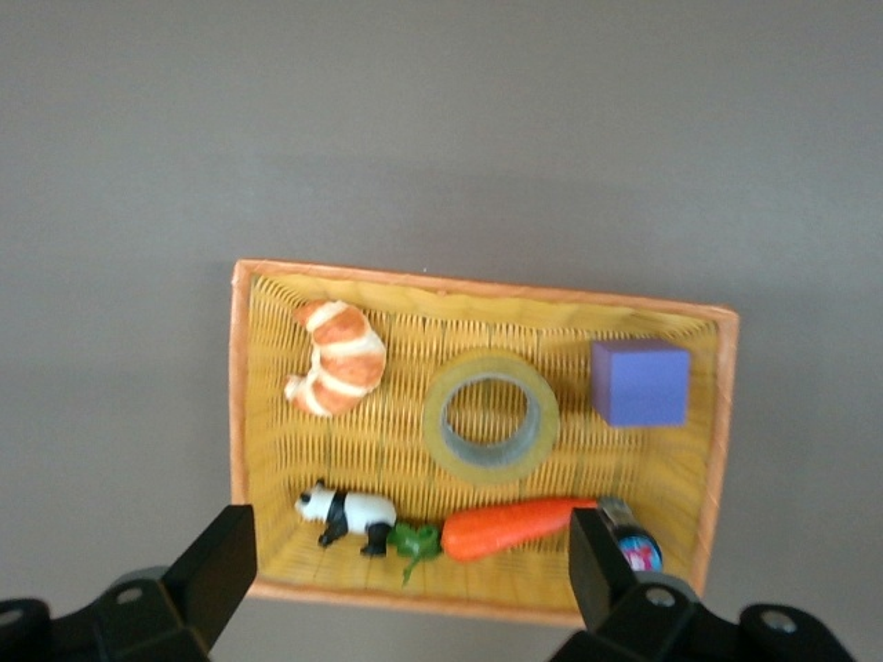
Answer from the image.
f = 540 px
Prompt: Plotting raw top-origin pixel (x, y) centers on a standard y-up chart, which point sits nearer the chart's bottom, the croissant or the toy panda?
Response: The croissant

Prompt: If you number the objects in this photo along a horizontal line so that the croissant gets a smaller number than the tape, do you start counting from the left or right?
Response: Left

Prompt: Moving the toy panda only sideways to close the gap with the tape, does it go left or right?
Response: Right

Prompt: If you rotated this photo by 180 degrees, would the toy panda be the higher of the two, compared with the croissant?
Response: Yes

